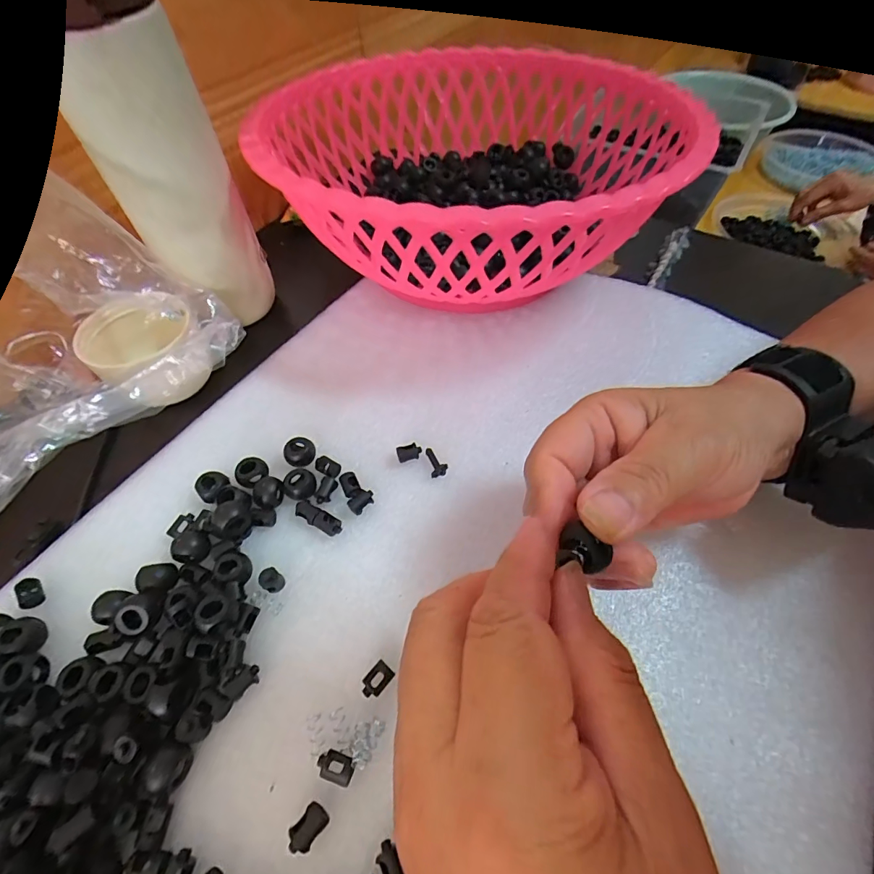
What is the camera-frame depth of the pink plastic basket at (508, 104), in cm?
34.3
